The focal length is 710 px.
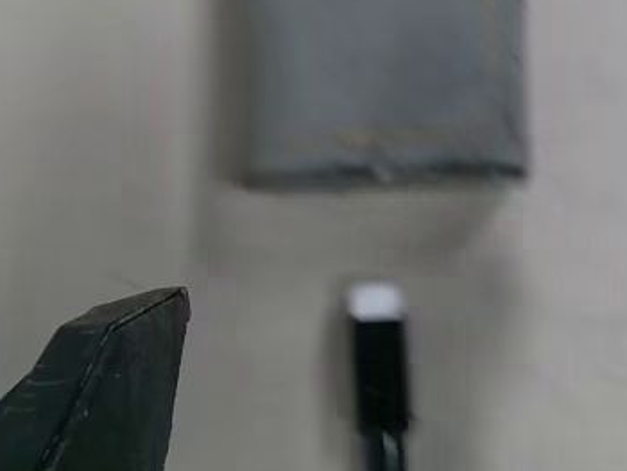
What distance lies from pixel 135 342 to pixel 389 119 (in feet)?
0.232

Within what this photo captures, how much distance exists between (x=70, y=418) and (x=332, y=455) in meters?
0.099

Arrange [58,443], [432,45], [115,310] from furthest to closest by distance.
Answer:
[432,45] → [115,310] → [58,443]

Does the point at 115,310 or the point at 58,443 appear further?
the point at 115,310

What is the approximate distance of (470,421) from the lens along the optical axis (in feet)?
0.501

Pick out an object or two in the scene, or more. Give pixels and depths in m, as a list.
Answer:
- black-capped marker (380,407): 0.148 m

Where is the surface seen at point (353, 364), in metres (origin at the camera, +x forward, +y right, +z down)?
(0.152, 0.009, 0.028)

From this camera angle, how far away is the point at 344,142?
13.5cm

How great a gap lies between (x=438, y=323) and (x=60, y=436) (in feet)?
0.340

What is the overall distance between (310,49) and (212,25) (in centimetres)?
4.0

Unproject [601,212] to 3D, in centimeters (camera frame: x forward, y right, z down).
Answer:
(15.0, 6.3, -0.5)

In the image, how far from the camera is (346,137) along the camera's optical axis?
13.5 centimetres

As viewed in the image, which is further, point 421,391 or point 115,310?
point 421,391

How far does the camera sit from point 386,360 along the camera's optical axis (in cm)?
14.8

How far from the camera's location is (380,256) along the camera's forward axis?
15.7 centimetres

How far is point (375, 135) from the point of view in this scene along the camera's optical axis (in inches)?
5.29

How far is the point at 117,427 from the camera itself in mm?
75

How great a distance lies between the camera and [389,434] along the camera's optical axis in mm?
148
